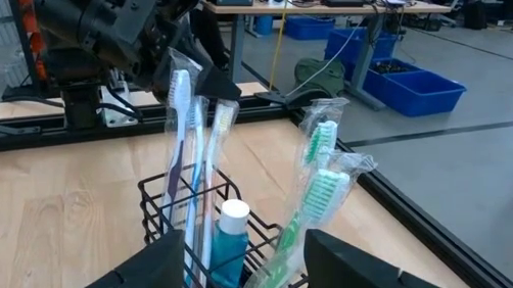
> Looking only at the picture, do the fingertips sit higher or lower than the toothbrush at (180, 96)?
The fingertips are lower in the picture.
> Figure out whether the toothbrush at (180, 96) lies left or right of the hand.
It's left for the toothbrush at (180, 96).
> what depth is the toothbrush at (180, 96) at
I'd estimate 25.3cm.
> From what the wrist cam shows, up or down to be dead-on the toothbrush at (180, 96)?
Head up to aim at the toothbrush at (180, 96).
